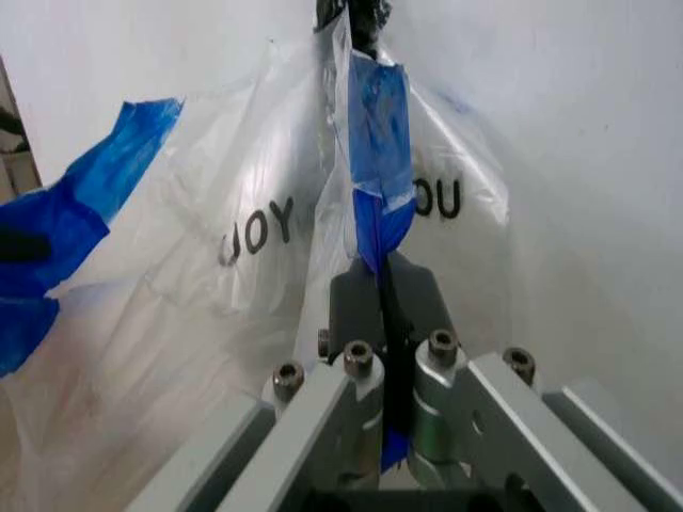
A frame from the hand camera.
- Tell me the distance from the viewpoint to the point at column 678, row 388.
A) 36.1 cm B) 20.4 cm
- A
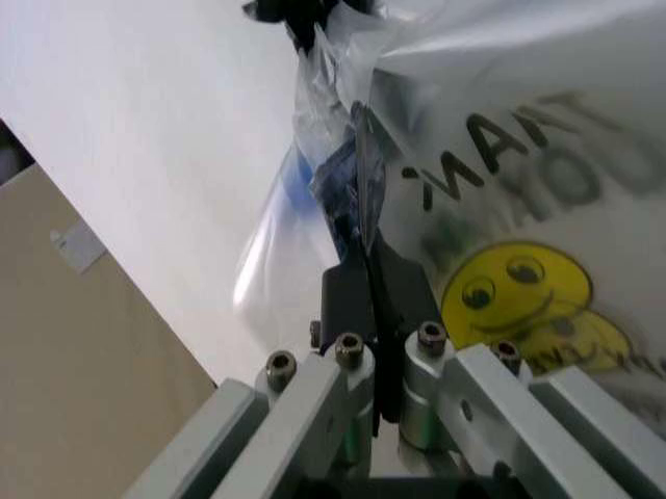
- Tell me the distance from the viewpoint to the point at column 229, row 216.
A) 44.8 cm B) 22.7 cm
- A
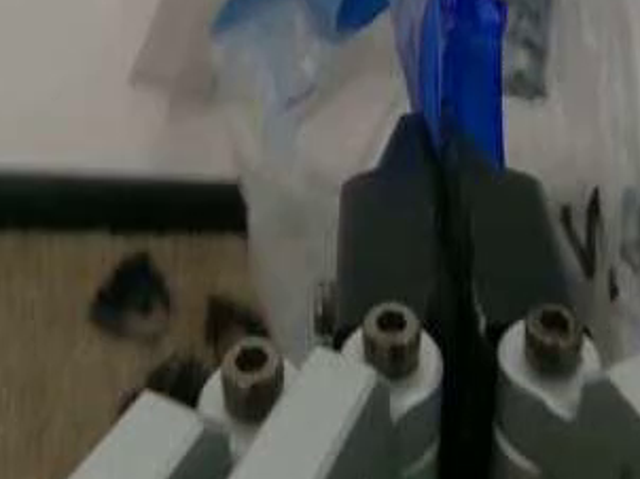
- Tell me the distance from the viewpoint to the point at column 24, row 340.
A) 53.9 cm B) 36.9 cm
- A
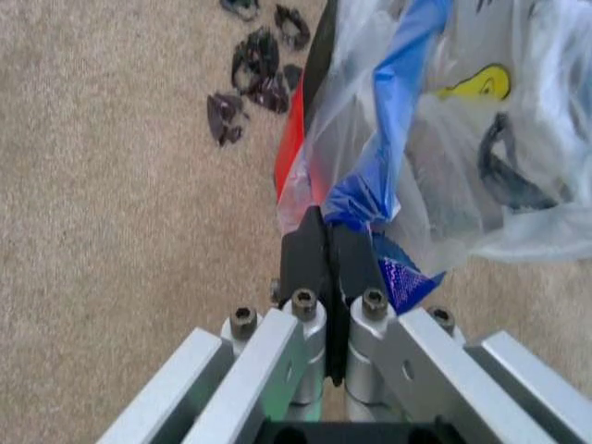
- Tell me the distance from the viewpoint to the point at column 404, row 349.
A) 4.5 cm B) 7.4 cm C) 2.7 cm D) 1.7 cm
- B
